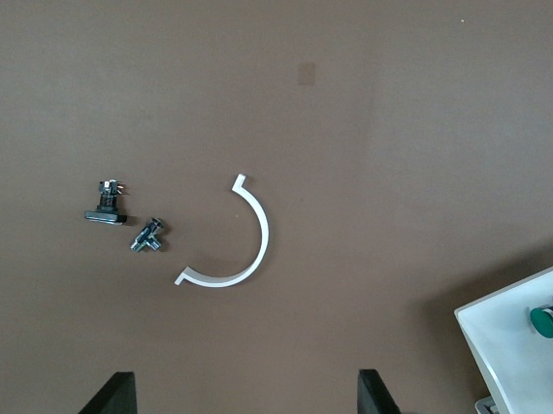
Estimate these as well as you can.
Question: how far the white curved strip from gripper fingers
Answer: About 16.9 in.

